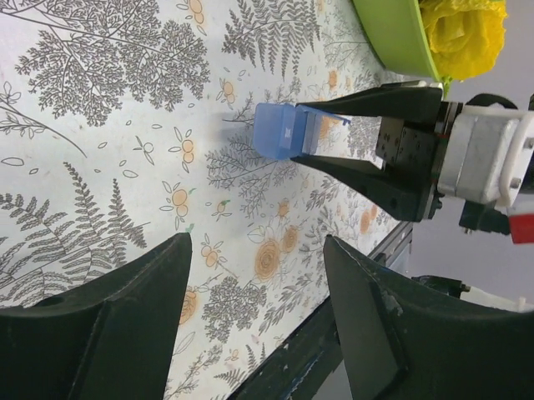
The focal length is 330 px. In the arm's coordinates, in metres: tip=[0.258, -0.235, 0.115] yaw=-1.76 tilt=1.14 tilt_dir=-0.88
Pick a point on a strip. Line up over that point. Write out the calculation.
Strip: pixel (279, 131)
Spot straight below the gripper: (135, 221)
Gap right in the image ~ 0.080 m
Gap up in the image ~ 0.060 m
Image right, in the arm's axes = (cos(yaw), sin(yaw)) = (cos(-1.76), sin(-1.76)) = (-0.188, -0.982)
Image up, in the arm's axes = (-sin(yaw), cos(yaw)) = (0.982, -0.188)
Move = gap right * image right + gap up * image up = 0.080 * (-0.188, -0.982) + 0.060 * (0.982, -0.188) = (0.044, -0.090) m
Goal = tip + move = (0.258, -0.235) + (0.044, -0.090) = (0.302, -0.325) m
Distance to move = sqrt(0.044**2 + (-0.090)**2) = 0.100 m
Lined up already (within 0.02 m)? 0.100 >= 0.02, so no
